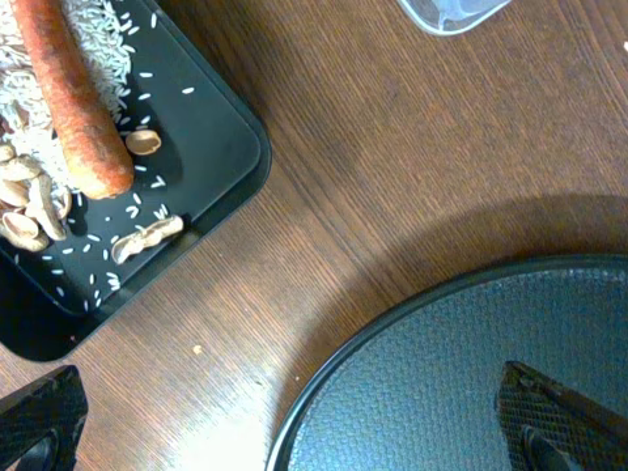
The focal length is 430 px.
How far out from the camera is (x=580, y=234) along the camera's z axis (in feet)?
0.836

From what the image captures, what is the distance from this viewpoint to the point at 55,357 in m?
0.228

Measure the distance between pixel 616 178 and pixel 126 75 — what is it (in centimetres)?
28.0

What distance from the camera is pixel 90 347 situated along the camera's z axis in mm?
270

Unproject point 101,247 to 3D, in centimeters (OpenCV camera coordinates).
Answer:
(-12.9, 0.8, 25.2)

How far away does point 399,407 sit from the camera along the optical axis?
0.889ft

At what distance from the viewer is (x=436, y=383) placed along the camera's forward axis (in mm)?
268

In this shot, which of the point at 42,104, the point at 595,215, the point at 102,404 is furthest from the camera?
the point at 102,404

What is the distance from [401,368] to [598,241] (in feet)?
0.455

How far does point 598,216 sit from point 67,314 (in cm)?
32.7

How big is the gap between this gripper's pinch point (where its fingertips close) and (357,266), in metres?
0.167

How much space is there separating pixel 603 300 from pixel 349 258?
0.499 ft

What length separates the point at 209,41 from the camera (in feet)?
0.743

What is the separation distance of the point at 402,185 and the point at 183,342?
16.8 cm

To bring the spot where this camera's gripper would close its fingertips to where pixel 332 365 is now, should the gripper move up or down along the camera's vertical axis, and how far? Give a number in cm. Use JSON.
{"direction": "down", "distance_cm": 4.5}

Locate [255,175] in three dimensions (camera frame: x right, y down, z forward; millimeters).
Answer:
(-33, -34, 239)

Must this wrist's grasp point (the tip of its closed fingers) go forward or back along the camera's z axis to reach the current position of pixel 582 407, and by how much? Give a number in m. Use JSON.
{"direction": "back", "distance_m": 0.023}

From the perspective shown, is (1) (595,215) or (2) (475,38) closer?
(2) (475,38)

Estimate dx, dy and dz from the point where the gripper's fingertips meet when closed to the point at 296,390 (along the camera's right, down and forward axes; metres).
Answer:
(-0.006, 0.068, 0.184)

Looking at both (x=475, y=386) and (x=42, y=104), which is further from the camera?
(x=475, y=386)

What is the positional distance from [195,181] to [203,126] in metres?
0.031

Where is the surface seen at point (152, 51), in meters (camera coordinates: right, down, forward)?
(-0.087, -0.099, 0.223)

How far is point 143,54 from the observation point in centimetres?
22.3

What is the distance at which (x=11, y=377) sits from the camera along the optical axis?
27.6 cm

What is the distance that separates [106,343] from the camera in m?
0.270

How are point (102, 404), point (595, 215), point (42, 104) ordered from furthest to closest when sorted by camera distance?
point (102, 404) → point (595, 215) → point (42, 104)
